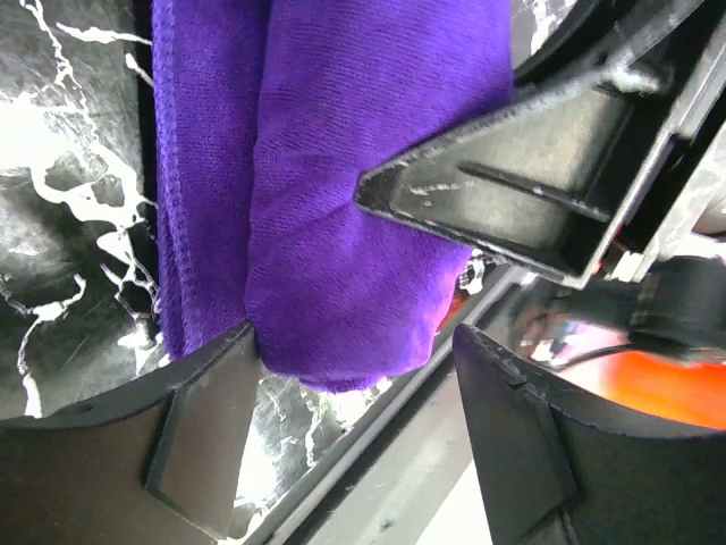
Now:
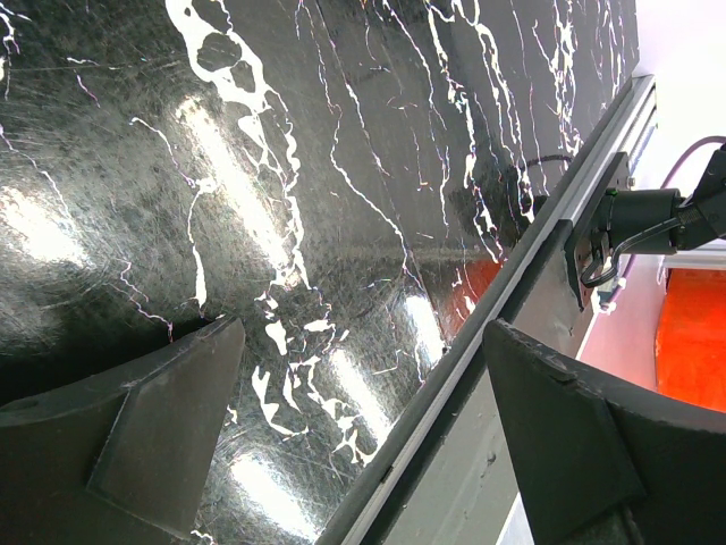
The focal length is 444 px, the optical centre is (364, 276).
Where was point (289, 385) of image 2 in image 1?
hidden
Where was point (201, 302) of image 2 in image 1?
hidden
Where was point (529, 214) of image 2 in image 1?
[471, 285]
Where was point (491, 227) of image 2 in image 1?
hidden
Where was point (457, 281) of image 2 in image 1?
hidden
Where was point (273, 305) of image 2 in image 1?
hidden
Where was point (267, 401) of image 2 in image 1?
hidden
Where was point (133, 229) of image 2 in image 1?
out of view
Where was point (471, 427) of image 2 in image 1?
[366, 498]
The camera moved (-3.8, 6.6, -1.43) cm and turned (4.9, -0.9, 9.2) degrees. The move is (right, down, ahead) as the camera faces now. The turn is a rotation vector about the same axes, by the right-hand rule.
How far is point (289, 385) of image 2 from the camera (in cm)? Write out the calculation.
Same point in image 1: hidden, so can't triangulate
Depth by eye ≈ 17.4 cm
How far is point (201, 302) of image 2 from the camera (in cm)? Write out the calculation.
Same point in image 1: hidden, so can't triangulate
Depth by eye ≈ 14.5 cm
